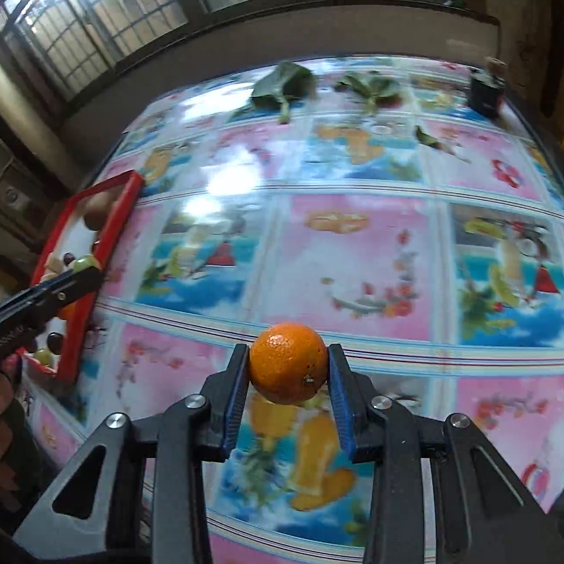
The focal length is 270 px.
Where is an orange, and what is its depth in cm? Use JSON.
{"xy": [288, 364], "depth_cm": 10.2}
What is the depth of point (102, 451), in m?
0.05
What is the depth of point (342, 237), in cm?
21.4
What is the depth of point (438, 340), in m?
0.16
